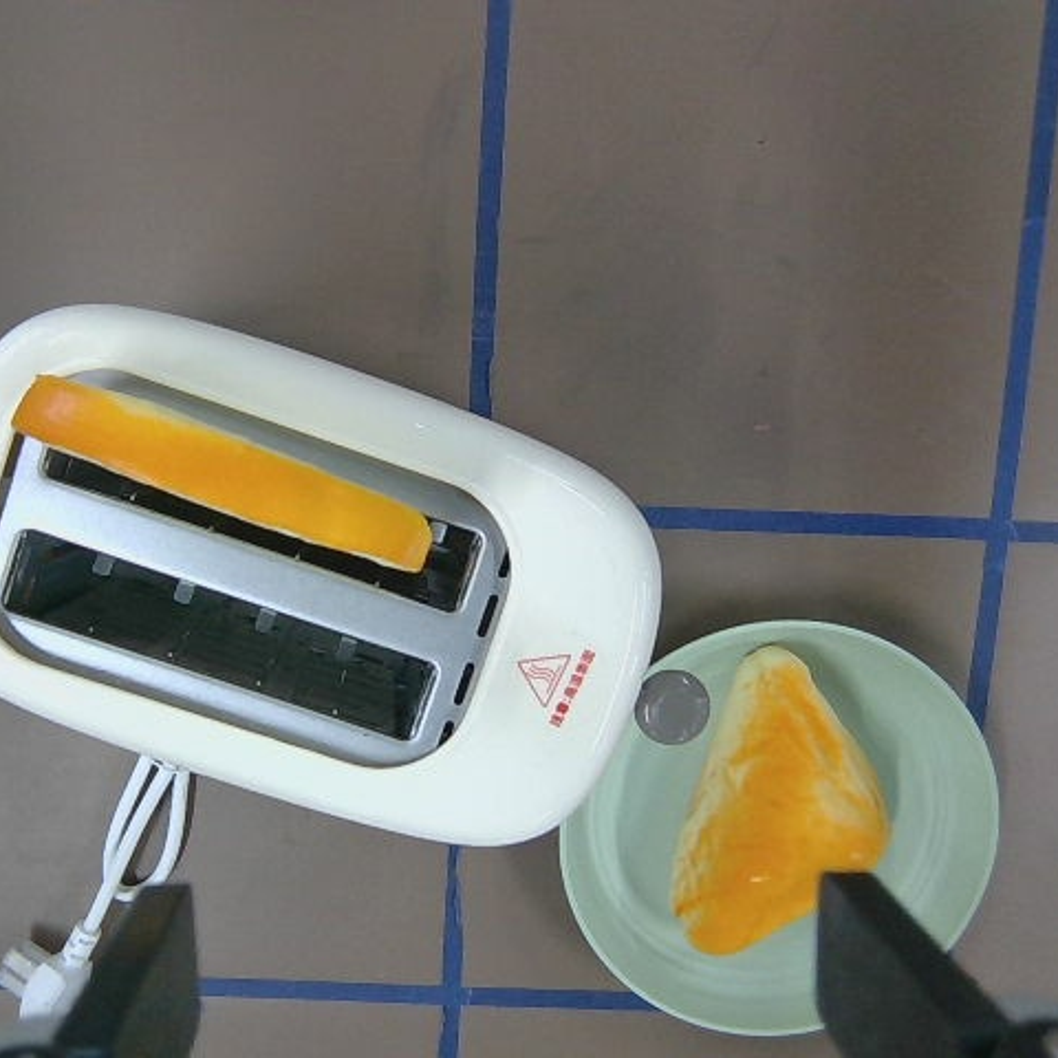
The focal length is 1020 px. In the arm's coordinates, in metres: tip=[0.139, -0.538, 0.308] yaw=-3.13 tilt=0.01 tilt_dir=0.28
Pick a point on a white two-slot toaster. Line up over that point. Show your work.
White two-slot toaster: pixel (450, 699)
Going straight down, the gripper lands at: (469, 676)
Offset right in the image: about -0.005 m
Offset up in the image: about -0.007 m
Image right, in the arm's axes = (cos(yaw), sin(yaw)) = (cos(-3.13), sin(-3.13)) = (-1.000, -0.012)
Image up, in the arm's axes = (-sin(yaw), cos(yaw)) = (0.012, -1.000)
Move = offset right * image right + offset up * image up = -0.005 * (-1.000, -0.012) + (-0.007) * (0.012, -1.000) = (0.005, 0.007) m
Target = tip + move = (0.139, -0.538) + (0.005, 0.007) = (0.144, -0.531) m
Length of the move = sqrt(0.005^2 + 0.007^2) = 0.009 m
Lined up before the move (within 0.02 m)? 0.009 < 0.02, so yes
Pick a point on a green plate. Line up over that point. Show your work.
Green plate: pixel (926, 748)
Going straight down, the gripper lands at: (469, 676)
Offset right in the image: about 0.217 m
Offset up in the image: about -0.077 m
Image right, in the arm's axes = (cos(yaw), sin(yaw)) = (cos(-3.13), sin(-3.13)) = (-1.000, -0.012)
Image up, in the arm's axes = (-sin(yaw), cos(yaw)) = (0.012, -1.000)
Move = offset right * image right + offset up * image up = 0.217 * (-1.000, -0.012) + (-0.077) * (0.012, -1.000) = (-0.218, 0.074) m
Target = tip + move = (0.139, -0.538) + (-0.218, 0.074) = (-0.079, -0.464) m
Length of the move = sqrt((-0.218)^2 + 0.074^2) = 0.230 m
Lined up before the move (within 0.02 m)? 0.230 >= 0.02, so no
